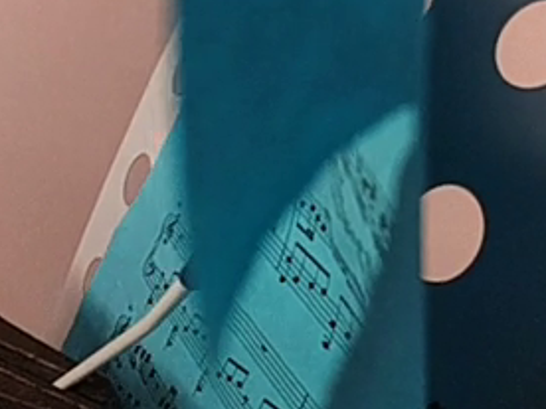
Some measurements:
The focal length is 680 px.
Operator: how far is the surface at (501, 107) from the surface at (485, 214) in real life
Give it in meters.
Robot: 0.024
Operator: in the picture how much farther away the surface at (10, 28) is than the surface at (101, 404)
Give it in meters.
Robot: 0.489
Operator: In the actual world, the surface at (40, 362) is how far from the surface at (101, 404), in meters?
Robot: 0.017
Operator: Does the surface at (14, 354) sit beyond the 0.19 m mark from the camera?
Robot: No
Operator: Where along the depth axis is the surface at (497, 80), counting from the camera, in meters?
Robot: 0.139
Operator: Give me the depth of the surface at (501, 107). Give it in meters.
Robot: 0.137
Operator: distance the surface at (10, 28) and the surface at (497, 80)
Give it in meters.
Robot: 0.607
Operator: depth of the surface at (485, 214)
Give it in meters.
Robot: 0.133
